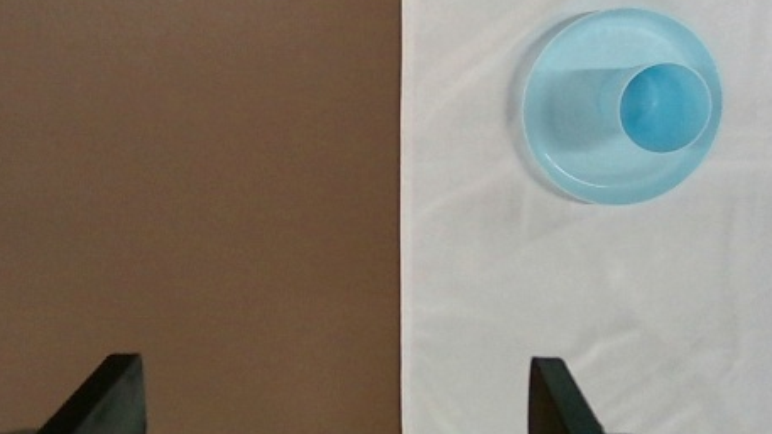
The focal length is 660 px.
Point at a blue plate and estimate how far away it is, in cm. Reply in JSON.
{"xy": [617, 173], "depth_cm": 62.7}
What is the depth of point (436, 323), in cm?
66.5
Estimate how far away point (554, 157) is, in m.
0.625
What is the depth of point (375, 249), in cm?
65.2
